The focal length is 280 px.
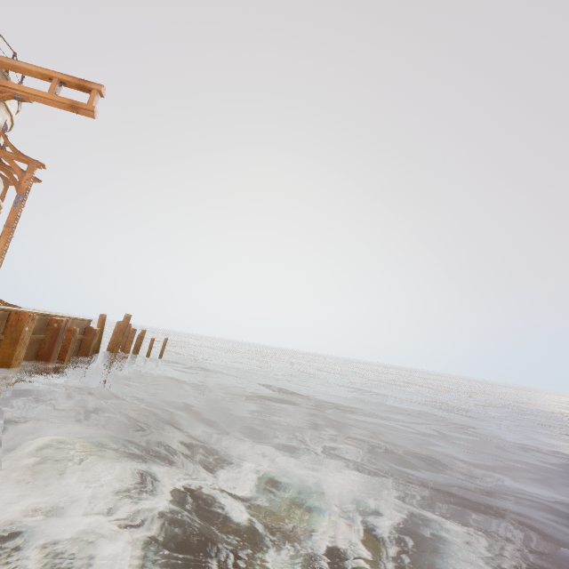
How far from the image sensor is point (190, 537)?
327cm

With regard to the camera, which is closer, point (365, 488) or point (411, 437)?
point (365, 488)

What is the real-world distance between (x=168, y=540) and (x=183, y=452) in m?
3.14

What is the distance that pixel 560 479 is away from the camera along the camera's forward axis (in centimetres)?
846

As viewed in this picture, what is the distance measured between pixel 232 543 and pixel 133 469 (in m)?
3.06

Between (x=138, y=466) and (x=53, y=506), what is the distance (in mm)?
2467

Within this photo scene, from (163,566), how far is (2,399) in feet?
22.1

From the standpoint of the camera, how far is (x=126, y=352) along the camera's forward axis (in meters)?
12.8

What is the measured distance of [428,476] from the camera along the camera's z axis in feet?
23.1

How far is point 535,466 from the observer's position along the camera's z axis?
31.0 feet

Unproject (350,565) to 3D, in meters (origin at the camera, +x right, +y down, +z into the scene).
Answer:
(0.67, 2.83, 2.86)

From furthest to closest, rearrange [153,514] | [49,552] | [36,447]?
[36,447] > [153,514] > [49,552]

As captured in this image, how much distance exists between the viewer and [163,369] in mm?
18141

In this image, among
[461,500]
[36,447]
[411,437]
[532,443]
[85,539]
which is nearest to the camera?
[85,539]

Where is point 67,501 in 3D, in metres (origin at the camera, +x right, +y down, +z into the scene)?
(-2.42, 2.42, 3.17)

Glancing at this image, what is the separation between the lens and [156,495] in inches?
172

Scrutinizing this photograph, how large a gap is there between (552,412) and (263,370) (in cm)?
3293

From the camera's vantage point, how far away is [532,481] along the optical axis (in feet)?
25.9

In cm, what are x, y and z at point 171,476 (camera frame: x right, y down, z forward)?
(-203, 344, 509)

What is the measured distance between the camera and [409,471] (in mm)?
7180

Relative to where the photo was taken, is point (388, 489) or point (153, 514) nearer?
point (153, 514)

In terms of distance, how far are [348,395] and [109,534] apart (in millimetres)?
18792

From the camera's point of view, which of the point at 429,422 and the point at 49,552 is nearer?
the point at 49,552
